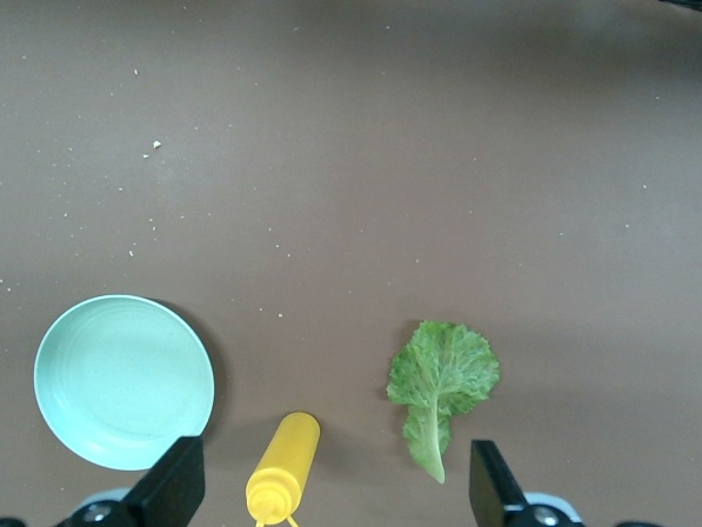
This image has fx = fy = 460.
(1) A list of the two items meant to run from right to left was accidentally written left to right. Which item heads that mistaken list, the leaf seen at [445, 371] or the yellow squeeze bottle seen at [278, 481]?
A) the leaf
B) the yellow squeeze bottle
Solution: B)
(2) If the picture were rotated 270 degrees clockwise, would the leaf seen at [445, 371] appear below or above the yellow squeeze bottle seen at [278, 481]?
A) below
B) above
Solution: B)
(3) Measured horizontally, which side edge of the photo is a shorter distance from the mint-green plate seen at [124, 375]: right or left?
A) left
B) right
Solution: A)
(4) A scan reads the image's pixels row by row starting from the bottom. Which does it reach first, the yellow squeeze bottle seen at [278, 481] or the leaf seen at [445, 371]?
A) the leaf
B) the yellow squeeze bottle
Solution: B)
